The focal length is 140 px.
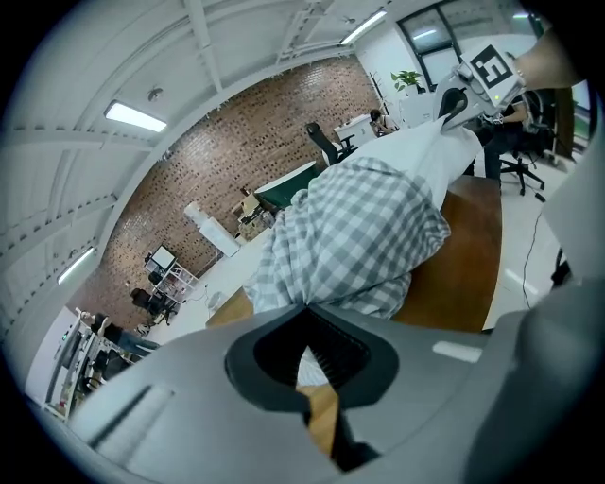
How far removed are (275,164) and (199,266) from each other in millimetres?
2891

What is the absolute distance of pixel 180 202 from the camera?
91.65 inches

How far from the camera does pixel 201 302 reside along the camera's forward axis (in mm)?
2129

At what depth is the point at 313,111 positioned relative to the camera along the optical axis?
259.7cm

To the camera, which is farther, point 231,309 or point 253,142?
point 253,142

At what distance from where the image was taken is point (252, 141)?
8.026 feet

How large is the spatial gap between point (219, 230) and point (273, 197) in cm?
121.7

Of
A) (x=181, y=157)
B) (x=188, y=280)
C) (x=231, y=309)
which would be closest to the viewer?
(x=231, y=309)

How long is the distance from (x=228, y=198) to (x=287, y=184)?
130.9 cm

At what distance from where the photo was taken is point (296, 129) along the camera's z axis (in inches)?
104.23

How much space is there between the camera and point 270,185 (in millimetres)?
2526

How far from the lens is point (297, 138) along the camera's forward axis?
8.951 feet

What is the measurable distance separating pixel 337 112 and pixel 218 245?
402.8 centimetres

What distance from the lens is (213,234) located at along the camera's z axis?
8.111ft

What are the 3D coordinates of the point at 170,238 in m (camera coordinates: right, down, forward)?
(-2.894, 0.040, 2.462)

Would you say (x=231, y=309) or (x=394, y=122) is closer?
(x=231, y=309)

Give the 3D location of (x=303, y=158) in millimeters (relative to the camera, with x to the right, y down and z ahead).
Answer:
(0, -1736, 2943)
